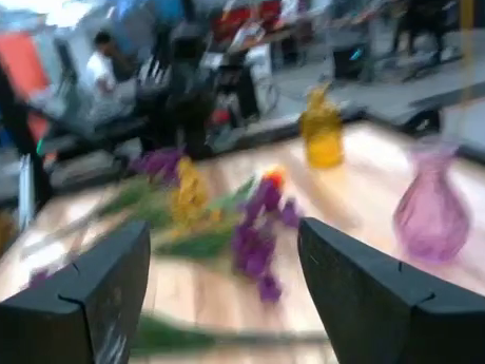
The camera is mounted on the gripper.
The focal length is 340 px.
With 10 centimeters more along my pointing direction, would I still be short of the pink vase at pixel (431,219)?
yes
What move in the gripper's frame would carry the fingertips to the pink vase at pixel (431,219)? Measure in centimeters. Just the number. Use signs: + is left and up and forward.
-20.6, -9.1, 17.8
